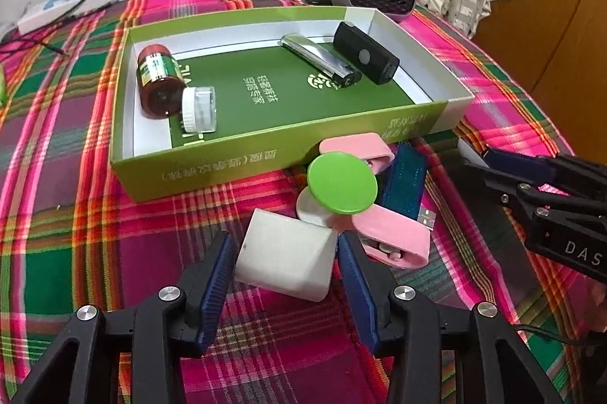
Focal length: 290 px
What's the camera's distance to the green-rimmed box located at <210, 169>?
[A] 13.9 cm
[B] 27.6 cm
A
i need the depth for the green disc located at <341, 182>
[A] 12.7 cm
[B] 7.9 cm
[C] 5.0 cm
A
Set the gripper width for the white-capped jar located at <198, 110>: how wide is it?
2.0 cm
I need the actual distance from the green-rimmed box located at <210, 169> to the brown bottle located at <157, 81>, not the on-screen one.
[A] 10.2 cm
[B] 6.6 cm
B
